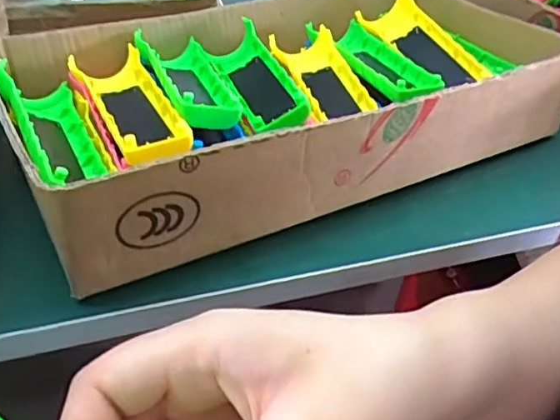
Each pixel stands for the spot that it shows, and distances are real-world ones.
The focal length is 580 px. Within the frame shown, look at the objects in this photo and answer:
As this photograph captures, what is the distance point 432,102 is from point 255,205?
5.37 inches

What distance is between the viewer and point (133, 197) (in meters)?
0.31

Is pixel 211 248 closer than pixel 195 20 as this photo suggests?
Yes

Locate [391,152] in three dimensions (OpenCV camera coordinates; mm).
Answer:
(74, -38, 389)

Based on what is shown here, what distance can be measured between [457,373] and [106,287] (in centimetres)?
21.1

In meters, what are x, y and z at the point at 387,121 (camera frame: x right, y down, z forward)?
(0.068, -0.056, 0.367)

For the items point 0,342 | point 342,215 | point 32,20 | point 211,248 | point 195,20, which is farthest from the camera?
point 32,20

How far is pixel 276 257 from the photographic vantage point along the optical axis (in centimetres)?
36.4

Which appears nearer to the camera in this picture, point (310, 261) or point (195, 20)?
point (310, 261)

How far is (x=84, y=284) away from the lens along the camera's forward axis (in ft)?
1.07

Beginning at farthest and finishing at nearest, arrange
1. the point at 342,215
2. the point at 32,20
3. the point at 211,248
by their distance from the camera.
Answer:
the point at 32,20, the point at 342,215, the point at 211,248

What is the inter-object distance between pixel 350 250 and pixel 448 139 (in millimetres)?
116

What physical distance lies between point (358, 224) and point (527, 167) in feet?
0.55

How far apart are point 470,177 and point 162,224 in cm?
24.5

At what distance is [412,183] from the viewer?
430 millimetres

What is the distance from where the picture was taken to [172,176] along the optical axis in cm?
31.0

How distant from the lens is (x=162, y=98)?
389mm

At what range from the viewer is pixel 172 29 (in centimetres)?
49.8

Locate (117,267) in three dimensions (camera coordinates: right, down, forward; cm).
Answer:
(-9.1, 3.2, 32.9)

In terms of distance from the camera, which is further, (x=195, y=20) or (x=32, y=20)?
(x=32, y=20)

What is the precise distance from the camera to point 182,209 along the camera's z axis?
0.33 metres

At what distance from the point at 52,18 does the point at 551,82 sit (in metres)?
0.47

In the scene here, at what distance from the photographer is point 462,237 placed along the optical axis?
0.39 m
